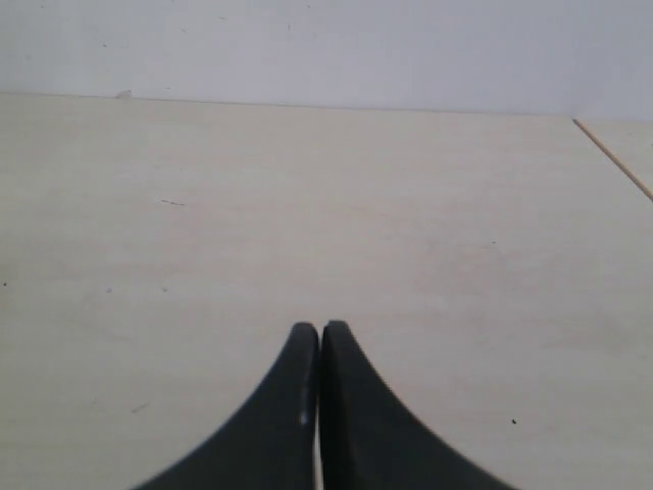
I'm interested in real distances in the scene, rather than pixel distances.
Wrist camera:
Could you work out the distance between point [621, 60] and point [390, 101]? Roughly 11.6 inches.
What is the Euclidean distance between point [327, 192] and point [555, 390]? Roughly 10.7 inches.
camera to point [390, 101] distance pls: Roughly 26.7 inches.
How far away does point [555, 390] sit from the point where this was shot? Roughly 12.7 inches.
